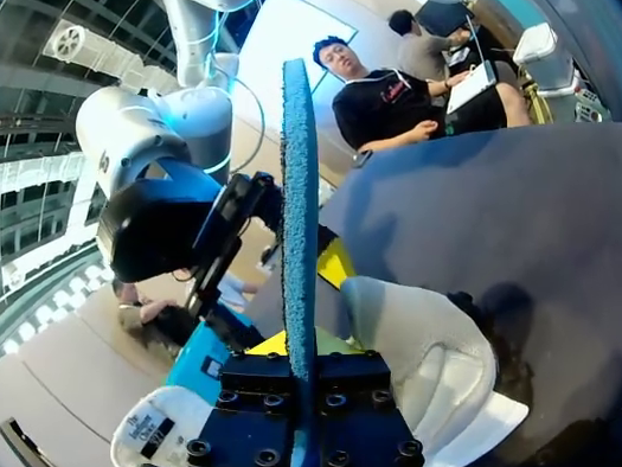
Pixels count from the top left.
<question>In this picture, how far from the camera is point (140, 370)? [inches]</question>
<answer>56.3 inches</answer>
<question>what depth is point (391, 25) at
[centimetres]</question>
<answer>132.8 centimetres</answer>
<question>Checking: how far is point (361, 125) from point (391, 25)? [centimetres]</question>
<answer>113.9 centimetres</answer>
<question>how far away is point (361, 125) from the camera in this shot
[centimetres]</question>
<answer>109.3 centimetres</answer>
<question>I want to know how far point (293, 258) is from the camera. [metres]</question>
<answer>0.067 metres</answer>
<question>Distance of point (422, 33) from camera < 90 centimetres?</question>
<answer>no</answer>
